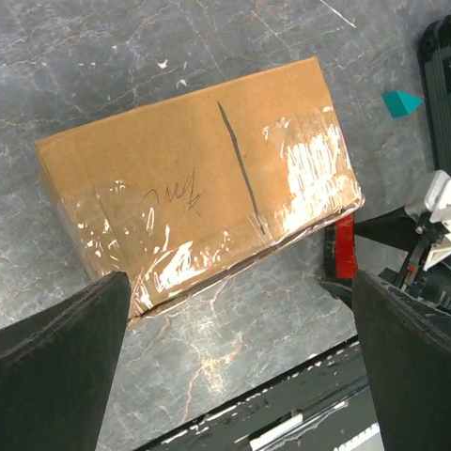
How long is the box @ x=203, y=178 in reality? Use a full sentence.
Taking its longest dimension, the box @ x=203, y=178 measures about 0.190 meters.
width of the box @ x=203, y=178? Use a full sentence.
The breadth of the box @ x=203, y=178 is about 0.112 meters.
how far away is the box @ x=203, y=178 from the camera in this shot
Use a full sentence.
The camera is separated from the box @ x=203, y=178 by 0.247 meters.
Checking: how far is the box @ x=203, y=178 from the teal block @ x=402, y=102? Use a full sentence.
The distance separating the box @ x=203, y=178 and the teal block @ x=402, y=102 is roughly 0.360 meters.
